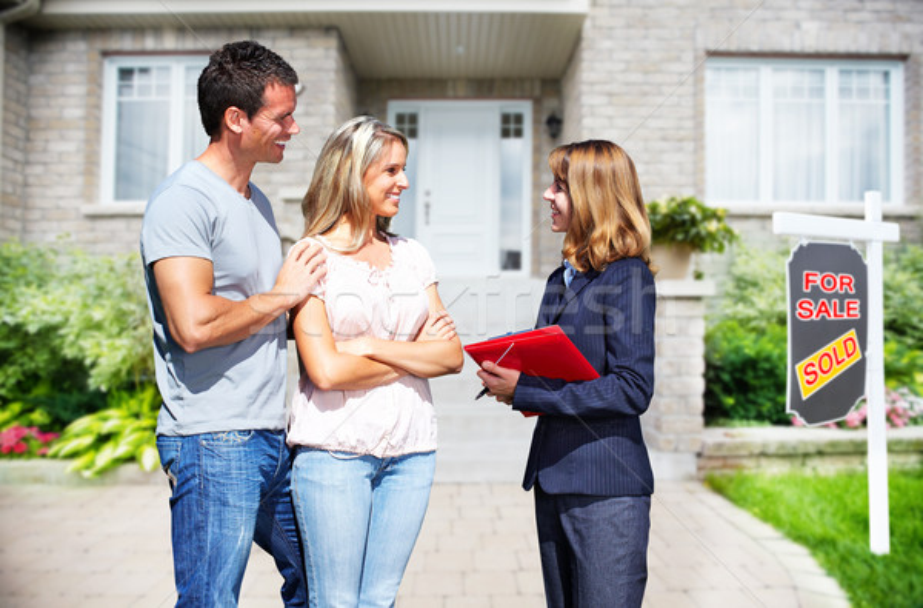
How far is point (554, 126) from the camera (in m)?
8.078
